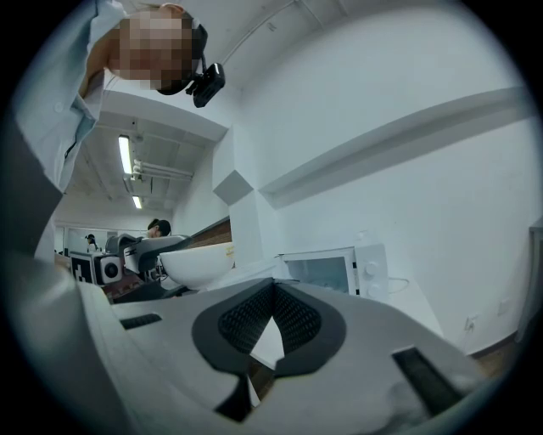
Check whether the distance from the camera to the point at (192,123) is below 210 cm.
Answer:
Yep
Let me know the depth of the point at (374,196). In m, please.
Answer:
About 0.556 m
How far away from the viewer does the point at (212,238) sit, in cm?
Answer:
About 185.8 cm
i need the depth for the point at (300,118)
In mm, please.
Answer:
About 691 mm
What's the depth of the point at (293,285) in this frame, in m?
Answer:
About 0.095 m
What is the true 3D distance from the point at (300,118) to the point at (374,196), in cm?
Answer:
About 64.3 cm
